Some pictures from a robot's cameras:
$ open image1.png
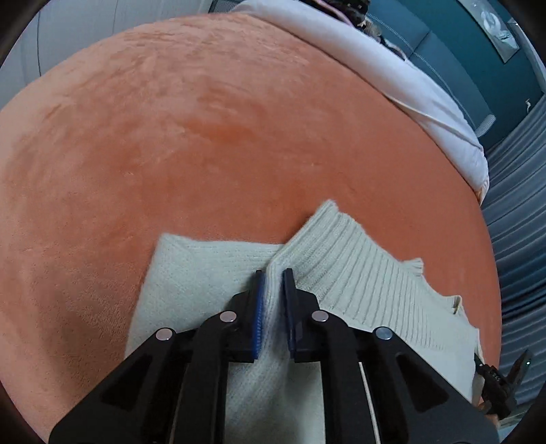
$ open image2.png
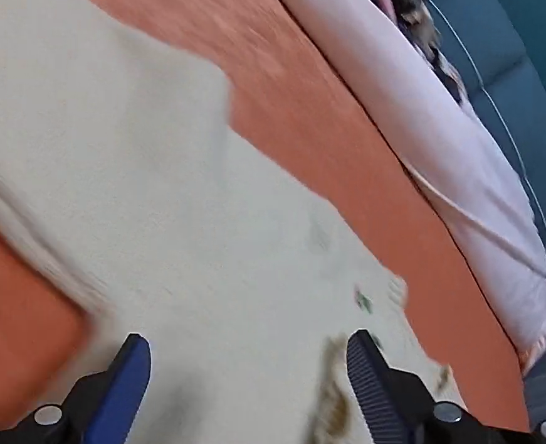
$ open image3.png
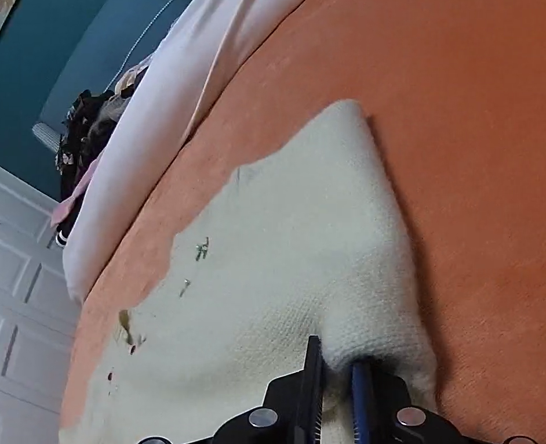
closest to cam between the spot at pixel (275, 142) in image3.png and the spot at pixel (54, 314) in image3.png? The closer one is the spot at pixel (275, 142) in image3.png.
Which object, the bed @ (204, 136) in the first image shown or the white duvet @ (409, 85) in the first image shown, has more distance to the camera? The white duvet is the more distant one.
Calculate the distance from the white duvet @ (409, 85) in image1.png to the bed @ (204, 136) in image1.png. roughly 0.796 m
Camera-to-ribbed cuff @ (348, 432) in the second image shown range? Depth: 0.192 m.
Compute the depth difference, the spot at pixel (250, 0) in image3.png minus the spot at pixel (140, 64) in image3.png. That's about -0.586 m.
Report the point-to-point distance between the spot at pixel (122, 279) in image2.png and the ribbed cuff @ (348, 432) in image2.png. The distance is about 0.151 m.
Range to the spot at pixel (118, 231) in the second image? Depth: 0.135 m.
